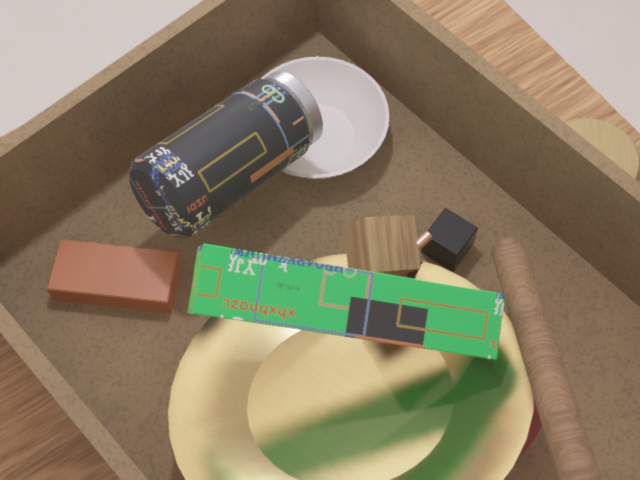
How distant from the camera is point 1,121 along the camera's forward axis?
193.7 cm

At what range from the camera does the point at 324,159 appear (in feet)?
2.70

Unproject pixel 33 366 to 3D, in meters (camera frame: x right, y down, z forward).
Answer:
(-0.187, 0.083, 0.623)

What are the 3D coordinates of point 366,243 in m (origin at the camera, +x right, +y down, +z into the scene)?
(0.033, 0.002, 0.677)

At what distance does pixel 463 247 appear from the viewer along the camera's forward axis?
0.75 metres

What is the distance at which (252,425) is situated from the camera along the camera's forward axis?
0.66m

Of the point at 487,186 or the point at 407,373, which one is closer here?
the point at 407,373

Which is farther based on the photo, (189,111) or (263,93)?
(189,111)

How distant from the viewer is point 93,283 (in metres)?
0.75

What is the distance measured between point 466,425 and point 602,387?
0.15 meters

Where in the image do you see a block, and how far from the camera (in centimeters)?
(115,275), 75.7 centimeters

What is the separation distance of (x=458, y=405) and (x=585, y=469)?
0.11 m

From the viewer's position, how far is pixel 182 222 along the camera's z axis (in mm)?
695

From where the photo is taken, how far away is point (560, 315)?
76.0 centimetres

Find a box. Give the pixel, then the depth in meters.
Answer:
(345,302), 0.612 meters

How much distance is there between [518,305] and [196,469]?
0.25m

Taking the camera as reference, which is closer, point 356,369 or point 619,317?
point 356,369

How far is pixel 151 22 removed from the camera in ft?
6.72

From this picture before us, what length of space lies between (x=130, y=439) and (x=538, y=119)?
388mm
